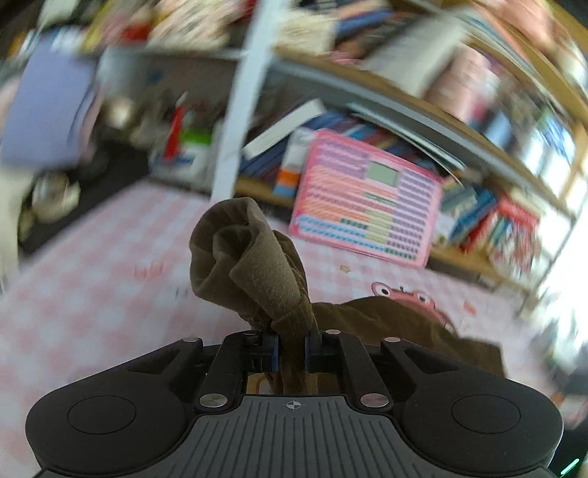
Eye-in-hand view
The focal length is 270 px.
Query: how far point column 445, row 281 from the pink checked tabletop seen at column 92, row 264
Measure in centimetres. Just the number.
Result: 66.8
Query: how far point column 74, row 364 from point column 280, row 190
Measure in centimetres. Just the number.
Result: 46.7
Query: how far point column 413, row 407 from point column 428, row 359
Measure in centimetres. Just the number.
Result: 2.9
